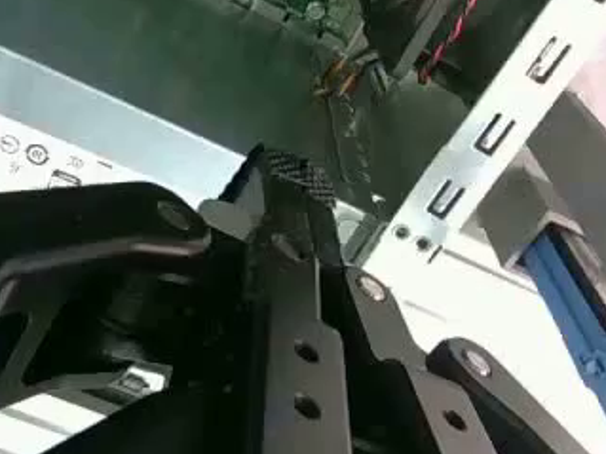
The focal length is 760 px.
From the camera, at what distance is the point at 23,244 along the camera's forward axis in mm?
88

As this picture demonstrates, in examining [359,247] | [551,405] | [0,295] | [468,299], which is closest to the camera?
[0,295]

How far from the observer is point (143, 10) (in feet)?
0.881

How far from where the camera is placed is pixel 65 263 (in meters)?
0.091

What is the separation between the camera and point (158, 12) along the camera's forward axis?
0.907ft

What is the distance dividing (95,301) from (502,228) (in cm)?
31.5

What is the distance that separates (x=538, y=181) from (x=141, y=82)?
0.239m

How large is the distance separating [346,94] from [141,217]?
181mm

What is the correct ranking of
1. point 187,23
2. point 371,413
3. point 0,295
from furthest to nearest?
1. point 187,23
2. point 371,413
3. point 0,295

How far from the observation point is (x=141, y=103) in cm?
20.9

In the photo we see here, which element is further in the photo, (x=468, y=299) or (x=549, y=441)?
(x=468, y=299)

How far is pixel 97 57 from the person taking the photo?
0.719 feet

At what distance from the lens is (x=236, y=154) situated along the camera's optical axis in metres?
0.215

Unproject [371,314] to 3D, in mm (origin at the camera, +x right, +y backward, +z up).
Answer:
(10, -120, -14)

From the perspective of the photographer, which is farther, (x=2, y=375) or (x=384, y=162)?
(x=384, y=162)

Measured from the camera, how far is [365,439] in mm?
100

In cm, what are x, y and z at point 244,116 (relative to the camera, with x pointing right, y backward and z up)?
(-1.9, -23.7, 3.4)

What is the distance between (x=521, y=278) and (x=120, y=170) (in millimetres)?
286

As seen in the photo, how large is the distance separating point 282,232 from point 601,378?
21.0 centimetres

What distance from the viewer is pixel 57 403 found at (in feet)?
1.573

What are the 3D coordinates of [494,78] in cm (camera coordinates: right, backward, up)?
(4.7, -19.0, 3.6)

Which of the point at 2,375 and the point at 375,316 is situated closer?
the point at 2,375

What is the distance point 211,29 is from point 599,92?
0.638 feet
